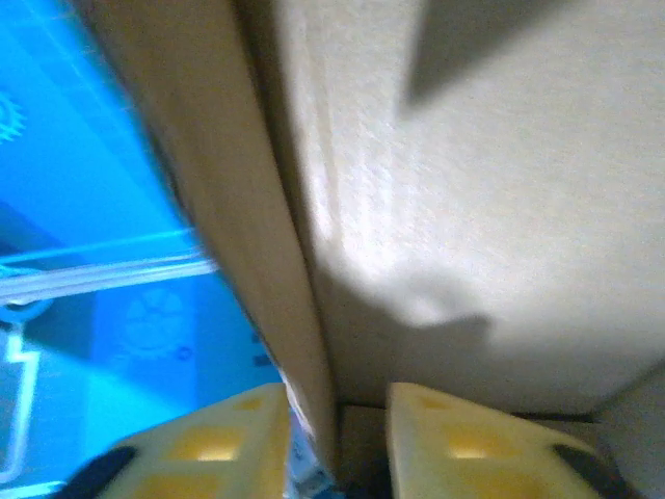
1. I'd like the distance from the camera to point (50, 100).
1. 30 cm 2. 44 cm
2. 44 cm
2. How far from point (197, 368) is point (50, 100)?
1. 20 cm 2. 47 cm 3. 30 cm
2. 47 cm
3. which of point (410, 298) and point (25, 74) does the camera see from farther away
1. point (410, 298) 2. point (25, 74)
2. point (25, 74)
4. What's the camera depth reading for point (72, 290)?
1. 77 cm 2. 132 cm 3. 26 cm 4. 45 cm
1. 77 cm
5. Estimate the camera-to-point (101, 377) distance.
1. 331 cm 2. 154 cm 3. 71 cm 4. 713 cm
3. 71 cm
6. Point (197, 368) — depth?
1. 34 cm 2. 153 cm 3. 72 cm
3. 72 cm
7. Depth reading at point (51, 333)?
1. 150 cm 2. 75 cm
2. 75 cm
